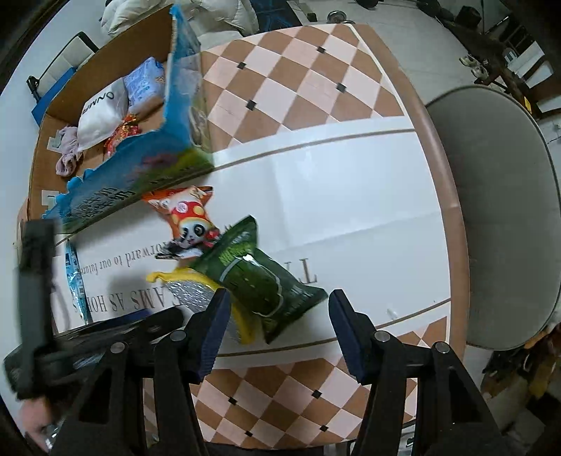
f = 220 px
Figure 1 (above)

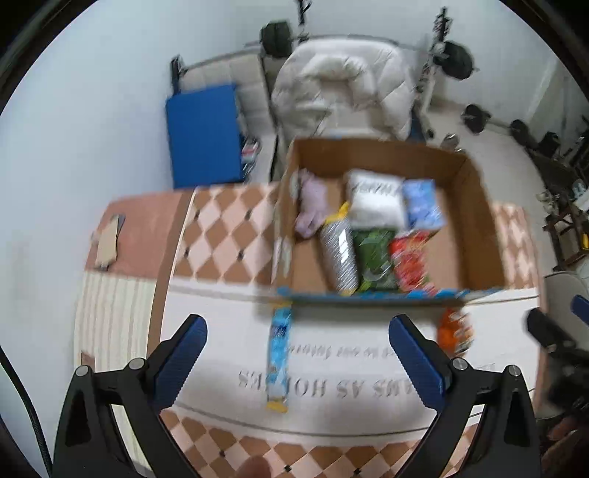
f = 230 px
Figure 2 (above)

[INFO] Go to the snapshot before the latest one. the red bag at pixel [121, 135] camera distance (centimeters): 20.3
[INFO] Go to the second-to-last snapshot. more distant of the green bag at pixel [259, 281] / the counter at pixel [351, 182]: counter
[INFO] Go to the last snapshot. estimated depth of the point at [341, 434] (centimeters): 26.0
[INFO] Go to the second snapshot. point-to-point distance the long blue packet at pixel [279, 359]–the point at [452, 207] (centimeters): 41.8
